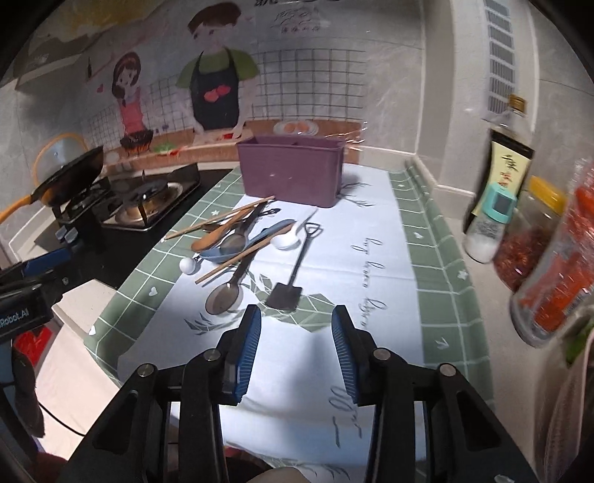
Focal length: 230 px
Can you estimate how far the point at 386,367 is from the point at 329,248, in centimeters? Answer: Approx. 24.7 cm.
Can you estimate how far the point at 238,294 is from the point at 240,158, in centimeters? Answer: Approx. 26.2 cm.
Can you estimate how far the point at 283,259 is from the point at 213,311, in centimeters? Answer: Approx. 11.1 cm.
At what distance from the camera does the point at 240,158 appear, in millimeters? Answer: Approx. 385 mm.
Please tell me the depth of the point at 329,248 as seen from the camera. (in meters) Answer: Approx. 0.310 m.
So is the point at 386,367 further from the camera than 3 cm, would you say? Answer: Yes.
